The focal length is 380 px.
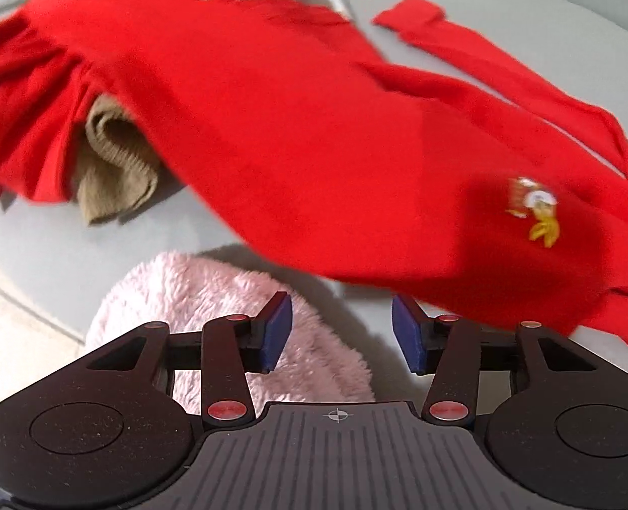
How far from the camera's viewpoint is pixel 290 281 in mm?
237

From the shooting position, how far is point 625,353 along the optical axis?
210mm

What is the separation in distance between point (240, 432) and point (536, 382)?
59 millimetres

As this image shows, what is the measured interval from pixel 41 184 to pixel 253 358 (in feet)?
0.71

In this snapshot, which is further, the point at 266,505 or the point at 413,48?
the point at 413,48

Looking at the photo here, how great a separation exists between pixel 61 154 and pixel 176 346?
177 mm

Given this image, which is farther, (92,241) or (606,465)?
(92,241)

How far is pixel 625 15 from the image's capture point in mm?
375

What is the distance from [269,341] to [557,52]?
19.35 inches

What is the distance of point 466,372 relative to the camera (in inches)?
2.93

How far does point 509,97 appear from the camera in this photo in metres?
0.31

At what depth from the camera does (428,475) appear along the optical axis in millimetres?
48

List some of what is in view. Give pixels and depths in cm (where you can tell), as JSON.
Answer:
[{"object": "red long-sleeved garment", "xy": [284, 126]}, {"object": "pink fluffy rug", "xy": [214, 302]}, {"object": "tan garment", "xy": [113, 171], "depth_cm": 22.5}, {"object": "grey sofa seat", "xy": [511, 25], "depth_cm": 36.6}]

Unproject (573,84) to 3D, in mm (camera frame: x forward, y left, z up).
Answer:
(334, -308, 197)

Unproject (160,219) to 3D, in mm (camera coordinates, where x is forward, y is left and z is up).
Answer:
(251, 109, 23)

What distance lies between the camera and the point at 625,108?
32.6cm

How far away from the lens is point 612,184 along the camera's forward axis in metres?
0.24

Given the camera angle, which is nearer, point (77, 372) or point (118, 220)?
point (77, 372)
